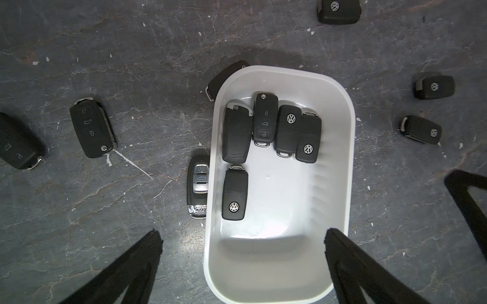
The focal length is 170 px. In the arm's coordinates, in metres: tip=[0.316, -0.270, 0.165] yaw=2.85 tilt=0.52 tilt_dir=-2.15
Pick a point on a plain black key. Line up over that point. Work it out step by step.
Plain black key: at (290, 112)
Going straight down, the gripper lands at: (227, 188)
Offset right in the image ≈ 0.086 m
Offset up in the image ≈ 0.097 m
Image right, in the arm's axes = (cos(yaw), sin(yaw)) = (cos(2.85), sin(2.85)) = (-0.958, 0.287)
Image up, in the arm's axes = (-sin(yaw), cos(yaw)) = (-0.287, -0.958)
Move = offset right * image right + offset up * image up = 0.086 * (-0.958, 0.287) + 0.097 * (-0.287, -0.958) = (-0.110, -0.068) m
New position = tip + move = (0.316, -0.270) + (-0.110, -0.068) = (0.206, -0.338) m
Distance to move = sqrt((-0.110)^2 + (-0.068)^2) = 0.129 m
Lined up to begin with (within 0.02 m)? 0.129 >= 0.02, so no
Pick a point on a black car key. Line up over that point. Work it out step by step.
Black car key: at (88, 117)
Going straight down, the gripper lands at: (227, 188)
Offset right in the image ≈ -0.167 m
Offset up in the image ≈ 0.086 m
Image right, in the arm's axes = (cos(yaw), sin(yaw)) = (cos(2.85), sin(2.85)) = (-0.958, 0.287)
Image up, in the arm's axes = (-sin(yaw), cos(yaw)) = (-0.287, -0.958)
Move = offset right * image right + offset up * image up = -0.167 * (-0.958, 0.287) + 0.086 * (-0.287, -0.958) = (0.135, -0.130) m
New position = tip + move = (0.316, -0.270) + (0.135, -0.130) = (0.451, -0.400) m
Distance to move = sqrt(0.135^2 + (-0.130)^2) = 0.187 m
Lined up to begin with (within 0.02 m)? 0.187 >= 0.02, so no
